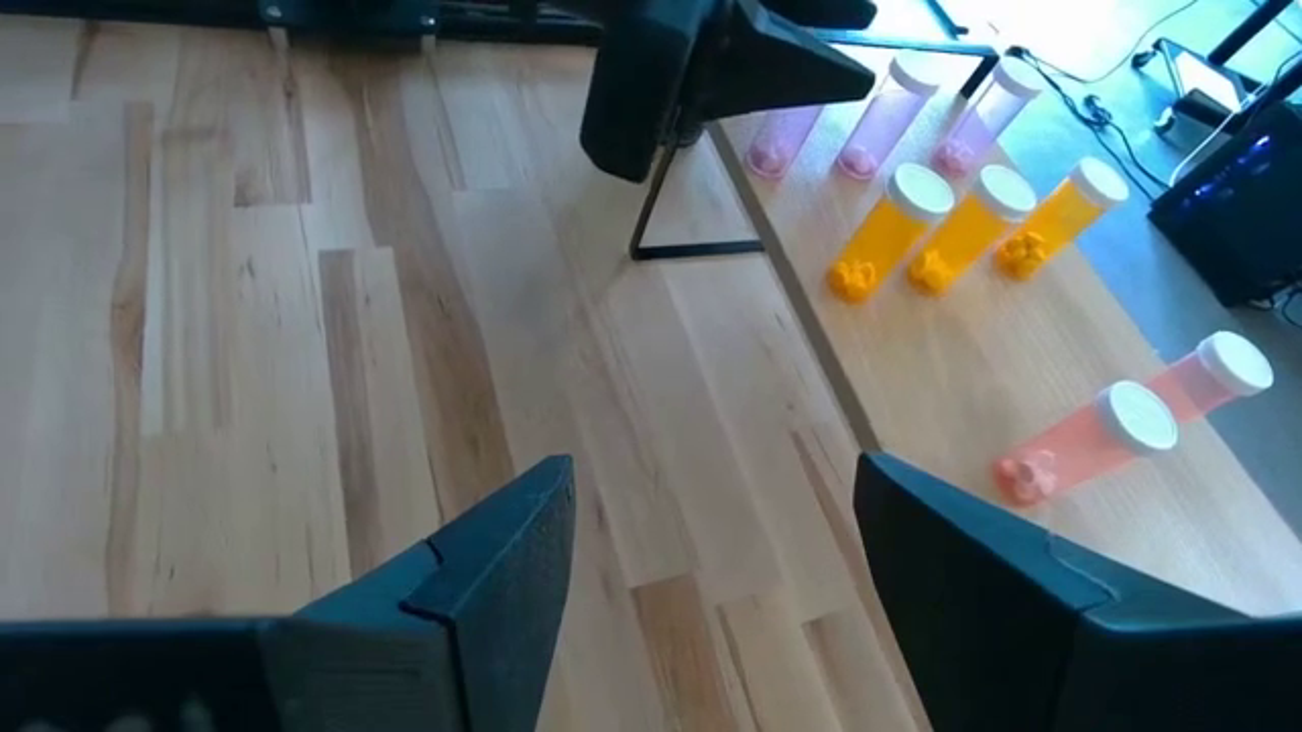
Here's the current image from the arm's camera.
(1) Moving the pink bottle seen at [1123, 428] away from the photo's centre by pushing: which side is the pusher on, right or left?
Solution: Left.
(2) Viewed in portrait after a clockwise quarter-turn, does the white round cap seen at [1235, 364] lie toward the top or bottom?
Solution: Bottom.
